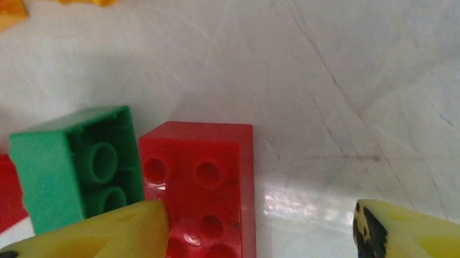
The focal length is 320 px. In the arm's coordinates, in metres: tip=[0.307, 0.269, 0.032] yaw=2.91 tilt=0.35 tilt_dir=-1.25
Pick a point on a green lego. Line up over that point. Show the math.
Green lego: pixel (77, 164)
Spot straight below the gripper: (270, 187)
Offset right in the picture ≈ -0.054 m
Offset up in the picture ≈ 0.014 m
Picture right, in the arm's axes = (cos(yaw), sin(yaw)) = (cos(2.91), sin(2.91)) = (-0.973, 0.230)
Picture up, in the arm's axes = (-sin(yaw), cos(yaw)) = (-0.230, -0.973)
Move = offset right * picture right + offset up * picture up = -0.054 * (-0.973, 0.230) + 0.014 * (-0.230, -0.973) = (0.049, -0.026) m
Goal = tip + move = (0.307, 0.269) + (0.049, -0.026) = (0.356, 0.243) m
Length of the move = sqrt(0.049^2 + (-0.026)^2) = 0.055 m
Lined up before the move (within 0.02 m)? 0.055 >= 0.02, so no
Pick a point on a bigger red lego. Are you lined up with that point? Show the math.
Bigger red lego: pixel (198, 164)
Spot straight below the gripper: (270, 187)
Offset right in the picture ≈ -0.017 m
Offset up in the picture ≈ 0.016 m
Picture right, in the arm's axes = (cos(yaw), sin(yaw)) = (cos(2.91), sin(2.91)) = (-0.973, 0.230)
Picture up, in the arm's axes = (-sin(yaw), cos(yaw)) = (-0.230, -0.973)
Move = offset right * picture right + offset up * picture up = -0.017 * (-0.973, 0.230) + 0.016 * (-0.230, -0.973) = (0.013, -0.019) m
Goal = tip + move = (0.307, 0.269) + (0.013, -0.019) = (0.320, 0.250) m
Length of the move = sqrt(0.013^2 + (-0.019)^2) = 0.023 m
Lined up (within 0.02 m)? 0.023 >= 0.02, so no
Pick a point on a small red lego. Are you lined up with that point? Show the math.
Small red lego: pixel (11, 212)
Spot straight below the gripper: (270, 187)
Offset right in the picture ≈ -0.097 m
Offset up in the picture ≈ -0.013 m
Picture right, in the arm's axes = (cos(yaw), sin(yaw)) = (cos(2.91), sin(2.91)) = (-0.973, 0.230)
Picture up, in the arm's axes = (-sin(yaw), cos(yaw)) = (-0.230, -0.973)
Move = offset right * picture right + offset up * picture up = -0.097 * (-0.973, 0.230) + (-0.013) * (-0.230, -0.973) = (0.097, -0.010) m
Goal = tip + move = (0.307, 0.269) + (0.097, -0.010) = (0.404, 0.259) m
Length of the move = sqrt(0.097^2 + (-0.010)^2) = 0.098 m
Lined up (within 0.02 m)? 0.098 >= 0.02, so no
